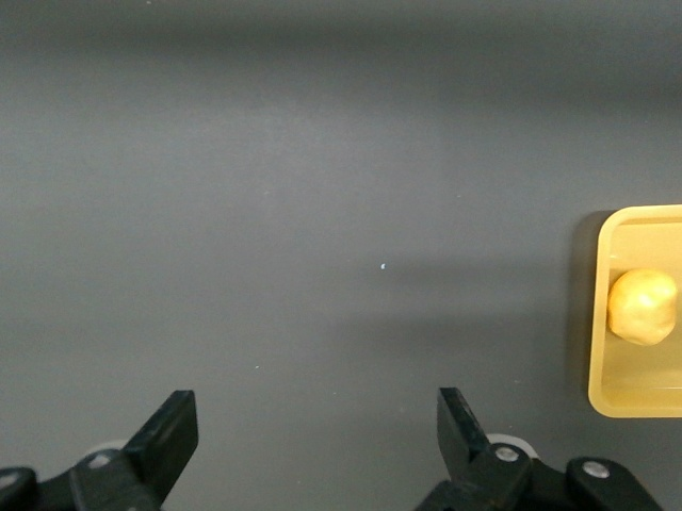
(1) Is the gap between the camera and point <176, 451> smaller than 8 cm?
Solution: no
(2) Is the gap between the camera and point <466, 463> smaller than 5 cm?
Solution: no
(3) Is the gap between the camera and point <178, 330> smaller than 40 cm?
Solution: no
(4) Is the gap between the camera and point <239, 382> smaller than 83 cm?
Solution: yes
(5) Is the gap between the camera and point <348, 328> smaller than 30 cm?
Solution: no
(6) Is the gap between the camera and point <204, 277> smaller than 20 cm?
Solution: no
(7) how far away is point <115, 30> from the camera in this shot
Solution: around 49.2 cm
